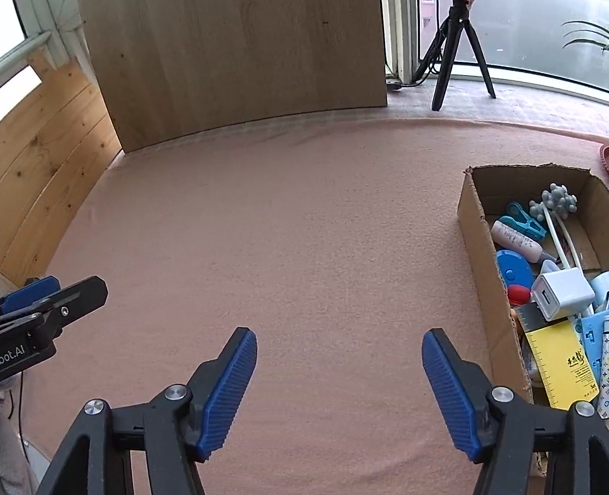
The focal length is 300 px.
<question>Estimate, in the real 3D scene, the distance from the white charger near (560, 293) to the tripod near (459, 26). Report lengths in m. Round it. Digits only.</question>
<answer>0.41</answer>
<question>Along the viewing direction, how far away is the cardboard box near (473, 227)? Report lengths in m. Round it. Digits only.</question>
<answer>0.23</answer>
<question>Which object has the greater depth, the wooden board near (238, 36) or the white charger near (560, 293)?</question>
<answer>wooden board</answer>
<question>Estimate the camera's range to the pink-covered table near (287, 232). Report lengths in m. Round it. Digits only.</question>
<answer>0.32</answer>
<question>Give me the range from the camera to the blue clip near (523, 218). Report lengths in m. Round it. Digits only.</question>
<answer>0.24</answer>
